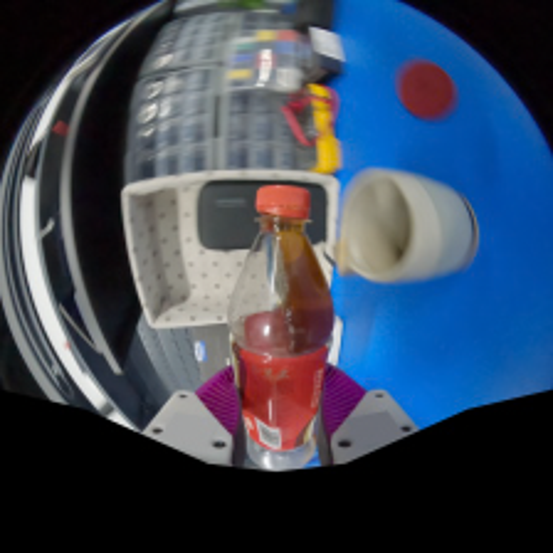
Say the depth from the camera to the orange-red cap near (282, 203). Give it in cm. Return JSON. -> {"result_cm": 9.0}
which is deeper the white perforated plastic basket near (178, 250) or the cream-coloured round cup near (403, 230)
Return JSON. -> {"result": "white perforated plastic basket"}
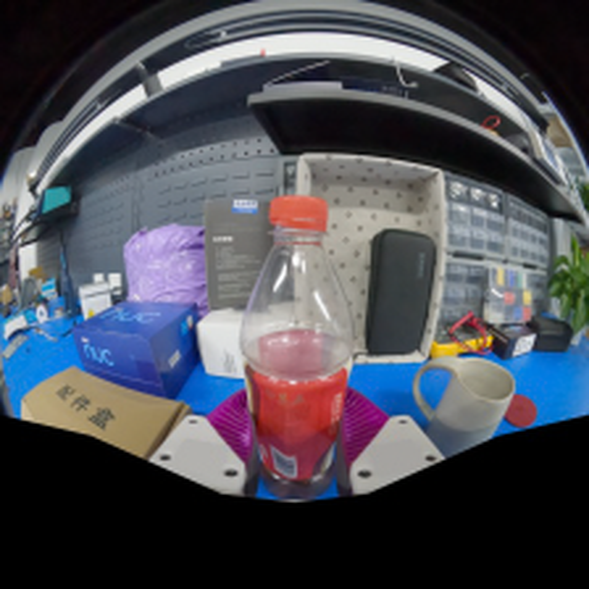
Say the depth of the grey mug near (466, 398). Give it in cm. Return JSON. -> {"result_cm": 13.2}
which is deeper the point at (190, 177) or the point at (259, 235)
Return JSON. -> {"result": "point at (190, 177)"}
